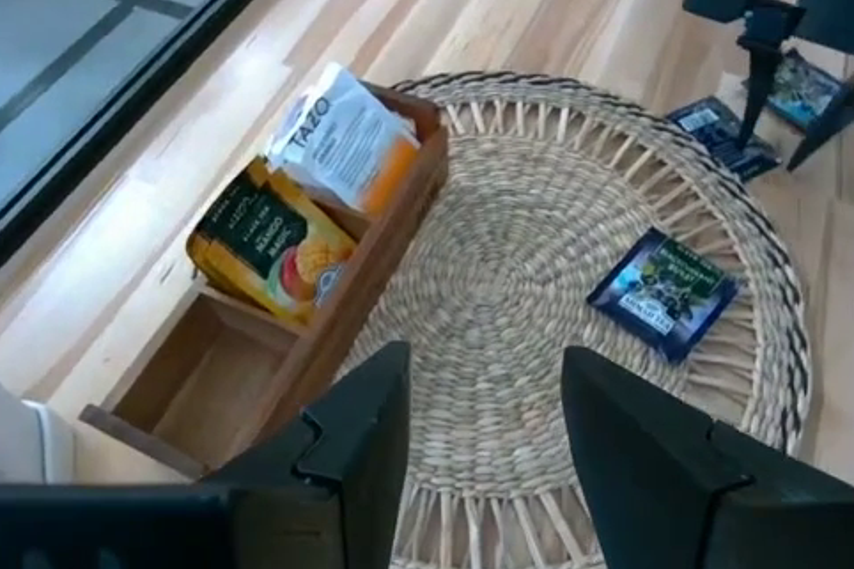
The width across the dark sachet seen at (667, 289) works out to 2.4 inches.
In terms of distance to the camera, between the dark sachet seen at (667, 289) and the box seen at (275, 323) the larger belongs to the dark sachet.
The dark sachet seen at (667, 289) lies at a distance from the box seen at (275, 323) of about 8.7 inches.
